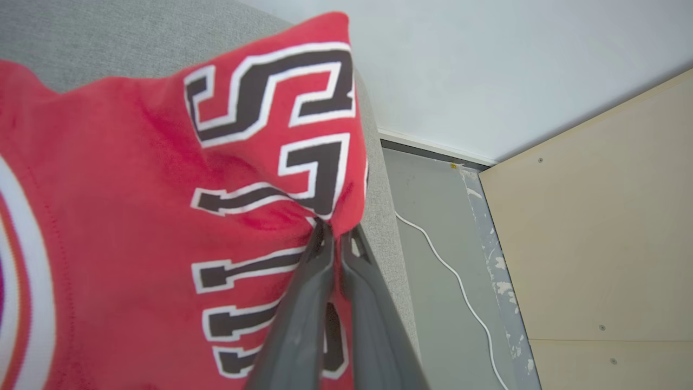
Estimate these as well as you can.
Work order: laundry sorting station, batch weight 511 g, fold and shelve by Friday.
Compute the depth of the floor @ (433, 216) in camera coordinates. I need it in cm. That's 80.2 cm.
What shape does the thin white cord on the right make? A long, gentle curve
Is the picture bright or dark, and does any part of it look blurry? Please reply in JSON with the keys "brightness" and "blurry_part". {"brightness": "bright", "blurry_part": "the gripper jaws at the bottom"}
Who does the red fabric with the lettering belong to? The photo doesn't show who owns it, so I can't tell.
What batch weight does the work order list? 511 g
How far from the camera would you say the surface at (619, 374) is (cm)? Depth: 54.3 cm.
